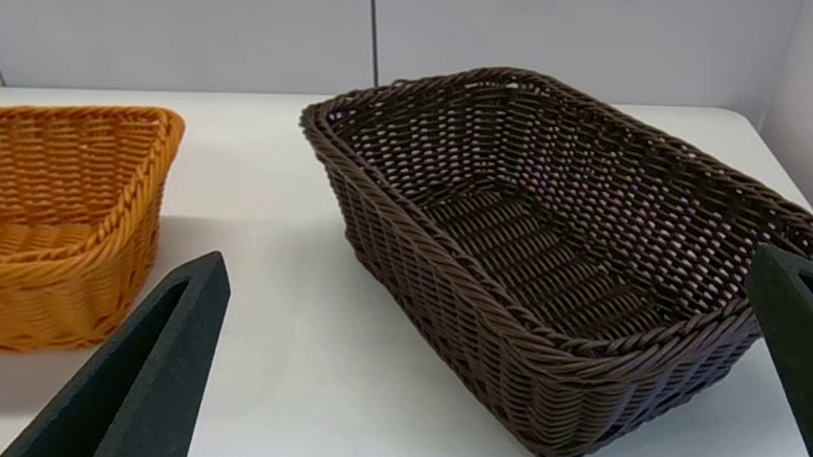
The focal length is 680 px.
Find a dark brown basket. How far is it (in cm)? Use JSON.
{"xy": [555, 233], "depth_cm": 46.9}
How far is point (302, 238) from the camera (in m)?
0.478
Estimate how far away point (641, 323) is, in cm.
39.9
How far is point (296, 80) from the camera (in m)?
0.665
